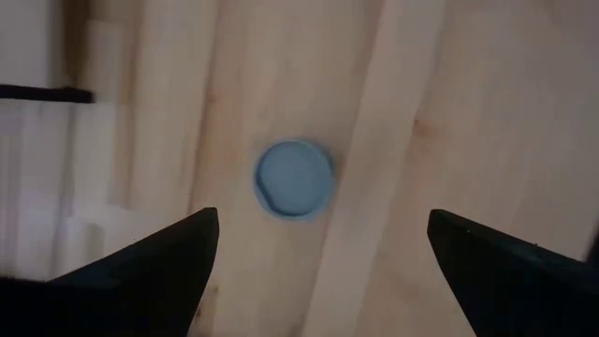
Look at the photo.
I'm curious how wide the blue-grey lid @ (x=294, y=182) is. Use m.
Looks like 0.07 m.
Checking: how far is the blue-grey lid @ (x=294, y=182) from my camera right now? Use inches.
I'd say 10 in.
